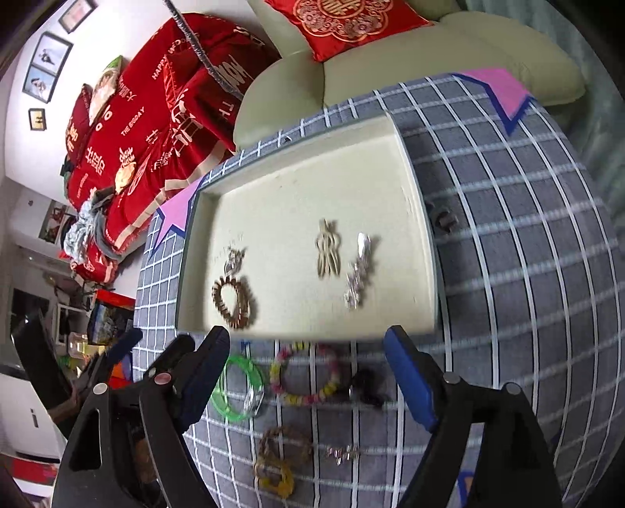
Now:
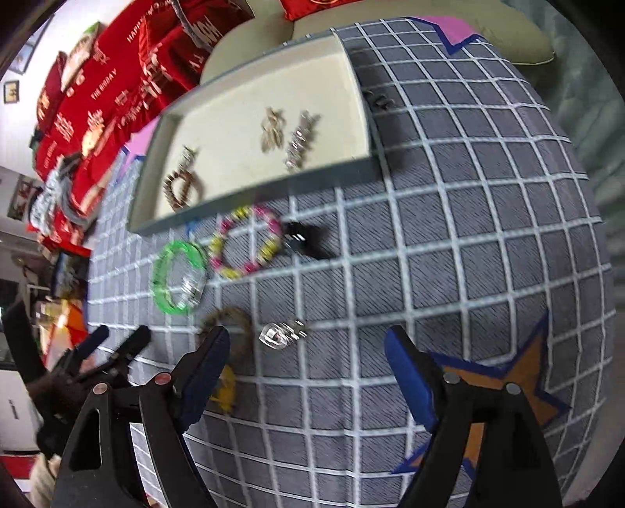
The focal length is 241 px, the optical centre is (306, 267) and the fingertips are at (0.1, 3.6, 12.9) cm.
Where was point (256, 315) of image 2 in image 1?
[316, 436]
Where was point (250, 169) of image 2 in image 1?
[306, 295]
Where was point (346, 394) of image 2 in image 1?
[388, 495]
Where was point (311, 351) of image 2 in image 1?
[362, 467]
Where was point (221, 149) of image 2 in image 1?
[271, 258]
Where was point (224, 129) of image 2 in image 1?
[271, 230]
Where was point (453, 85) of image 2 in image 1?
[516, 188]
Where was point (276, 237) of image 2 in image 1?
[337, 379]
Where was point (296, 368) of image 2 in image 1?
[349, 476]
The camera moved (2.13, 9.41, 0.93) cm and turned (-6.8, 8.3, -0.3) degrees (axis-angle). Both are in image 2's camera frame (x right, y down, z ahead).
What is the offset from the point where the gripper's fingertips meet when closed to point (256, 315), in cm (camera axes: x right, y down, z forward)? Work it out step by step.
Same point in image 1: (316, 436)
Lens distortion: too large to triangulate
Estimated depth ~ 19.0 cm
Right of the camera = (x - centre x) * depth / focal length = (256 - 306) * 19.0 / 241 = -3.9 cm
Down from the camera = (y - centre y) * depth / focal length = (315 - 267) * 19.0 / 241 = 3.8 cm
Offset = (right, down, depth) - fingertips = (-3.9, 3.8, 19.0) - (0.1, 3.6, 12.9) = (-4.0, 0.2, 6.1) cm
Between the fingers? no
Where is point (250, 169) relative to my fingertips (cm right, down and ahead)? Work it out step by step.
Same point in image 1: (306, 295)
Lens distortion: too large to triangulate
Estimated depth ~ 21.5 cm
Right of the camera ~ -5.4 cm
Down from the camera ~ -9.6 cm
Offset = (right, down, depth) - fingertips = (-5.4, -9.6, 21.5) - (0.1, 3.6, 12.9) = (-5.5, -13.2, 8.6) cm
Between the fingers? no
